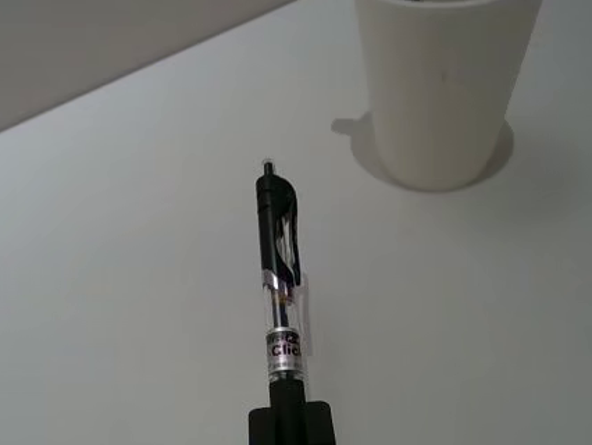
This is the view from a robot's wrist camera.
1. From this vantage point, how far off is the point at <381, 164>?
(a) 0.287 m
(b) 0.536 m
(a) 0.287 m
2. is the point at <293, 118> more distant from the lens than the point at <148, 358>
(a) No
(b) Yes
(b) Yes
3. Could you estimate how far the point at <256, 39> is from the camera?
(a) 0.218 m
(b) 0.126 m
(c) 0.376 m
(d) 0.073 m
(c) 0.376 m
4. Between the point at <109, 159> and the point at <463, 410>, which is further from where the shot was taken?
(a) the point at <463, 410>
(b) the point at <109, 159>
(b) the point at <109, 159>
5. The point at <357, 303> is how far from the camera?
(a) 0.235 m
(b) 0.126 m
(a) 0.235 m
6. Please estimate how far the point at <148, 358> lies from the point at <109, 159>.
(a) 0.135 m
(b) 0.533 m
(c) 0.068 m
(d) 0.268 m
(a) 0.135 m
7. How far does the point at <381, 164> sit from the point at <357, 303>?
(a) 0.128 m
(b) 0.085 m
(b) 0.085 m
